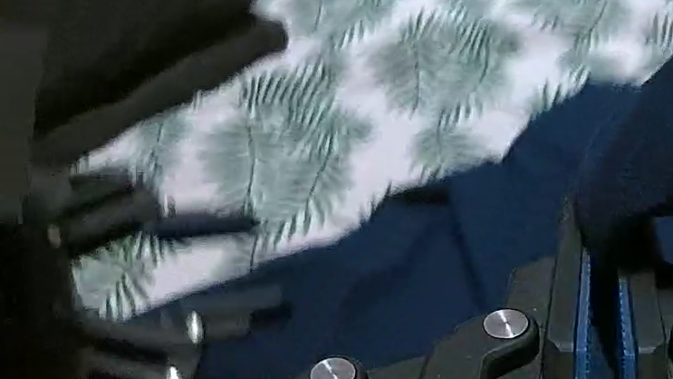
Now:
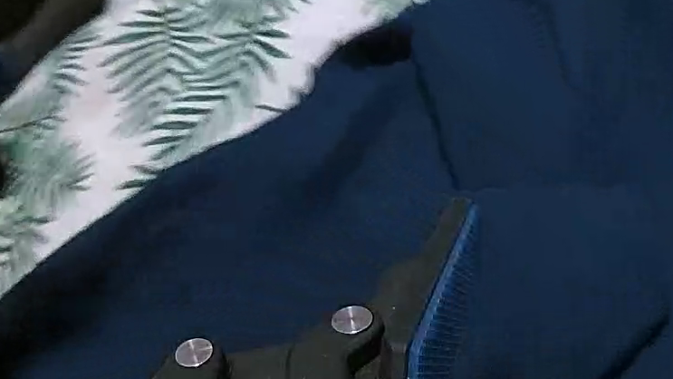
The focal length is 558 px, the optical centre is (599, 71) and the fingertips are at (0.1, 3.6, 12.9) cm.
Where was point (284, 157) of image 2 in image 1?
[359, 259]
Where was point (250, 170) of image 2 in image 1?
[335, 264]
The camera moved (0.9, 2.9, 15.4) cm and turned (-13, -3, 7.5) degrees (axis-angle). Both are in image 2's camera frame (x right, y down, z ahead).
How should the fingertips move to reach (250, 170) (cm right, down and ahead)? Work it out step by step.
In image 1: (335, 264)
Lens distortion: too large to triangulate
Depth by eye ≈ 21.3 cm
Right of the camera ≈ -15.7 cm
Down from the camera ≈ 4.5 cm
Offset = (right, down, depth) - fingertips = (-15.7, 4.5, 21.3) - (0.1, 3.6, 12.9) = (-15.8, 0.9, 8.4) cm
Between the fingers? no
